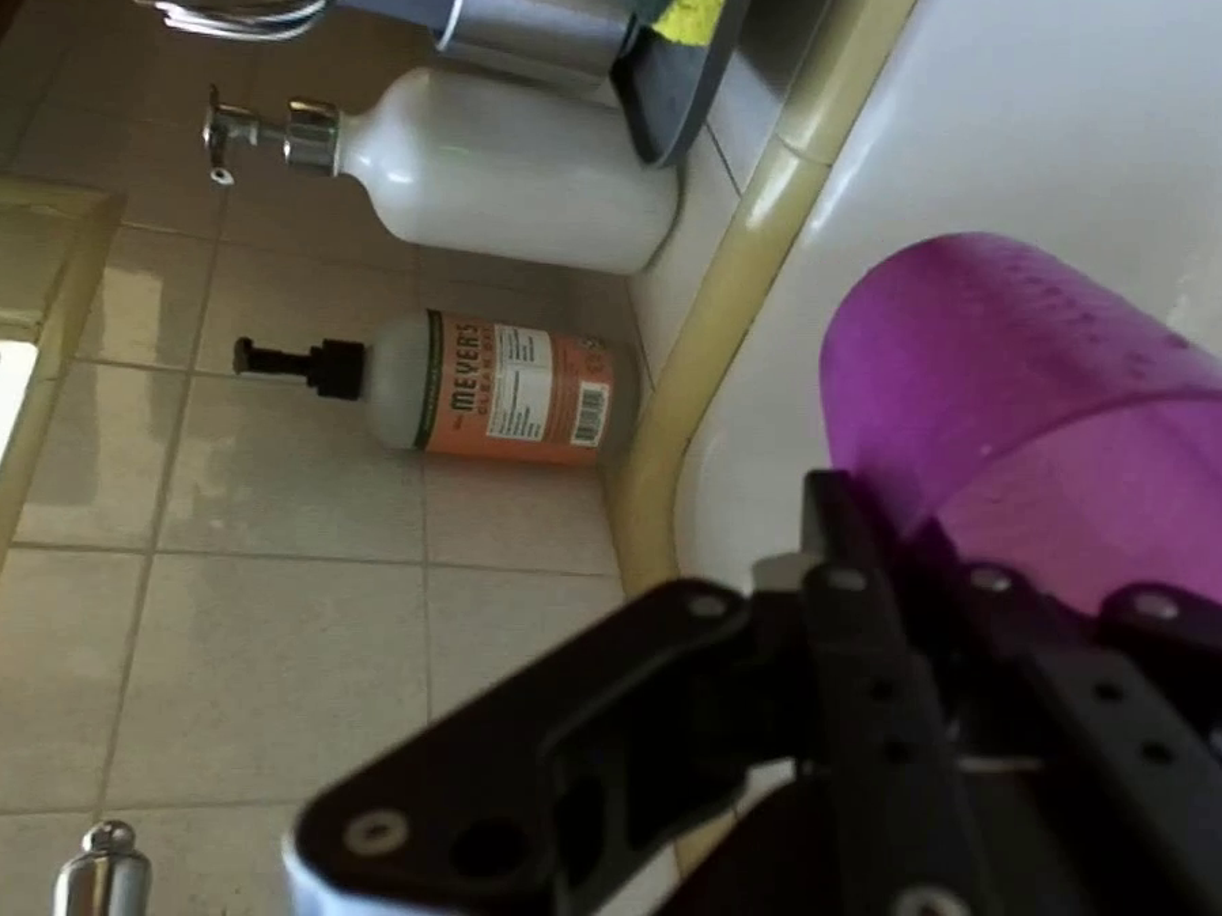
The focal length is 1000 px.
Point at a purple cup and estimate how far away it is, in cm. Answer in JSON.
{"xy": [1176, 496], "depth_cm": 16.3}
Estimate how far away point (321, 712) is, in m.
0.40
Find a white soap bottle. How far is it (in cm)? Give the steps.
Pixel: (499, 170)
Edge pixels: (207, 119), (678, 197)
Size in pixels = √((678 - 207)² + (197 - 119)²) = 477 px
True size ≈ 20.3 cm
Depth = focal length × true size / size in pixels = 1000 × 20.3 / 477 = 42.6 cm
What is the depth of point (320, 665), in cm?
41.3
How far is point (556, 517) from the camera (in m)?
0.50
